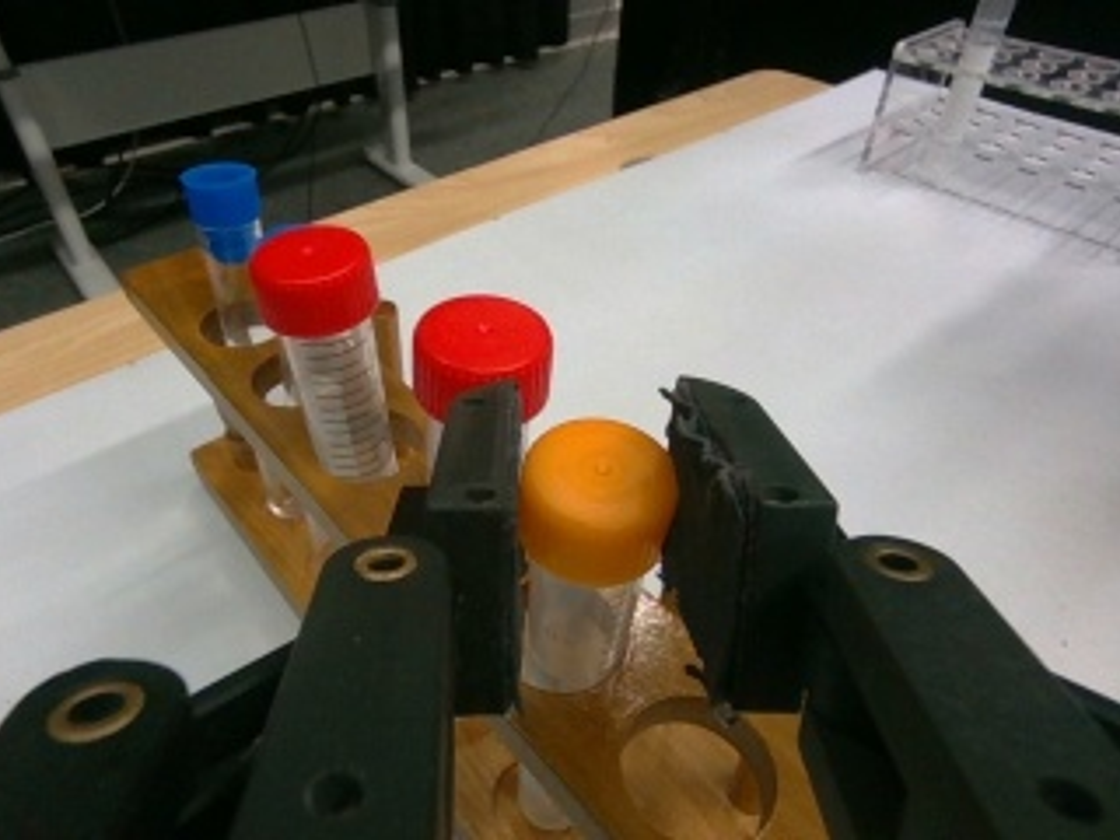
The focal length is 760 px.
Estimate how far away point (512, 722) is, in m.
0.102
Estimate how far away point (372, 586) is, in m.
0.067
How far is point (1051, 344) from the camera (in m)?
0.336
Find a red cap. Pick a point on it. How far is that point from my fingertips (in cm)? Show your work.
Where the fingertips would meet: at (589, 471), depth ≈ 11.4 cm
Red cap: at (481, 341), depth ≈ 10.1 cm
Ahead = object depth - fingertip depth = 10.1 - 11.4 = -1.3 cm
Right of the fingertips ≈ -1.5 cm
Down from the fingertips ≈ -1.8 cm
Straight-line distance = sqrt(ahead^2 + right^2 + down^2) = sqrt((-1.3)^2 + (-1.5)^2 + (-1.8)^2) = 2.7 cm
